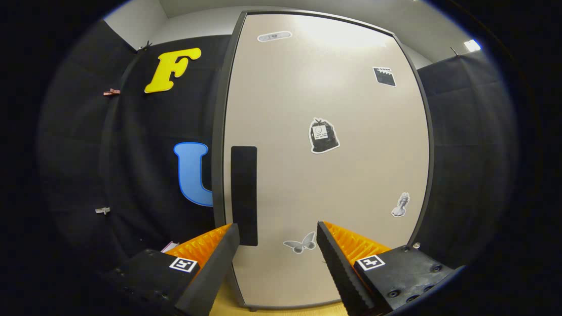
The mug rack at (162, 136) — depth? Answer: The camera can't see the mug rack from here.
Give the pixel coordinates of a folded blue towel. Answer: I can't find the folded blue towel in this picture.
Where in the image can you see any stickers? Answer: (324, 135)
